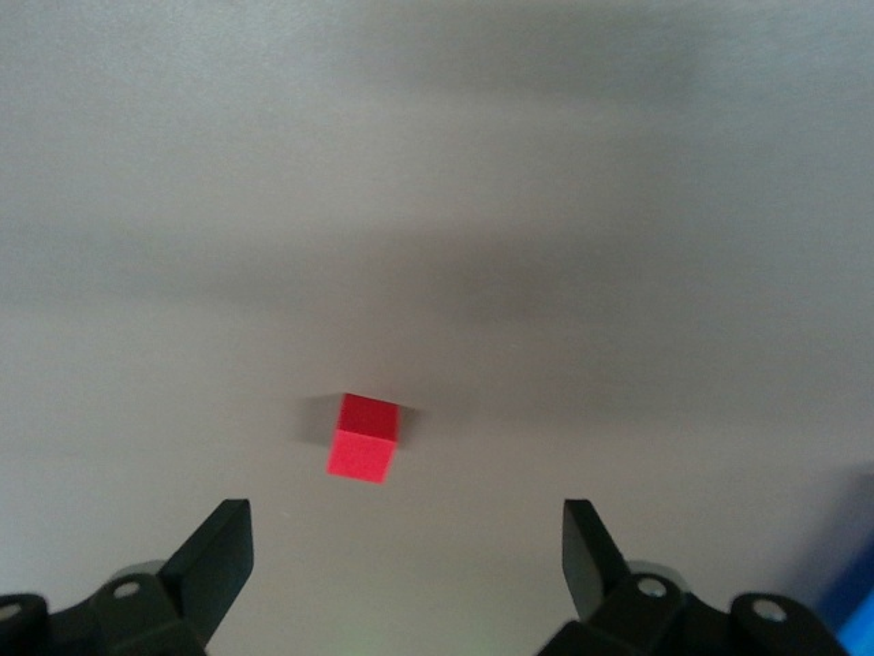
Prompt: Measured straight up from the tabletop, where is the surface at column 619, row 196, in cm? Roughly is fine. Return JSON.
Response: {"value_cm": 0}

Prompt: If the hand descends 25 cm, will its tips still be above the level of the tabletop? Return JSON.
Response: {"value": false}

